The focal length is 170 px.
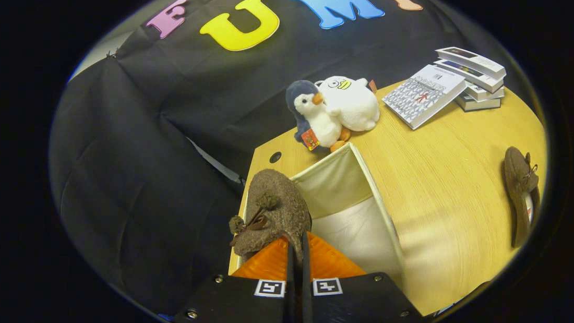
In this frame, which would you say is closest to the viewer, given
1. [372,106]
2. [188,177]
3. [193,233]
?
[372,106]

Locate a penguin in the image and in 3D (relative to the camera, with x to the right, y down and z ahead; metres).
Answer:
(311, 114), at (0.061, -0.137, 0.416)

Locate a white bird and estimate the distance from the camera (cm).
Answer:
(350, 101), 38.8 cm

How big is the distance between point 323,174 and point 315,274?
18.2 centimetres

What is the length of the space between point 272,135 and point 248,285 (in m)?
0.838

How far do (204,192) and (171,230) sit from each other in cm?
30.5

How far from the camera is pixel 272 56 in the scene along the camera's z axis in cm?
59.0

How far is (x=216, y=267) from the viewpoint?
68.3 centimetres

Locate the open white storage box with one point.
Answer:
(371, 182)

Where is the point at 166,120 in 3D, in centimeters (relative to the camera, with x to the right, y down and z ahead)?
(-67.6, -26.5, 75.5)

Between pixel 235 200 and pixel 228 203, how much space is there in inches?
2.18

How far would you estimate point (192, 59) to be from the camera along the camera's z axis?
56.8 centimetres

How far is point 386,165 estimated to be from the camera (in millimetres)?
339

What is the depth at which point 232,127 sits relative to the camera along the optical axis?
839 millimetres

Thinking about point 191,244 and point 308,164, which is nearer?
point 308,164

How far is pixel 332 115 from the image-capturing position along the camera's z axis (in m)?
0.414

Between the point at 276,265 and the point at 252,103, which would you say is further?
the point at 252,103

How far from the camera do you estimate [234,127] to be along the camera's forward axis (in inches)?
33.02

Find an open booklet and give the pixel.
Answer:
[424,94]

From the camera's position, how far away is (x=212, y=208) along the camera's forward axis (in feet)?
2.744

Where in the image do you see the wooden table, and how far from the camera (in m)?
(444, 182), 0.223 m

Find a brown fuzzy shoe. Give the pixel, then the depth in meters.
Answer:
[272, 211], 0.144 meters

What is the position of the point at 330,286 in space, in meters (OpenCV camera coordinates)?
(0.019, 0.067, 0.057)
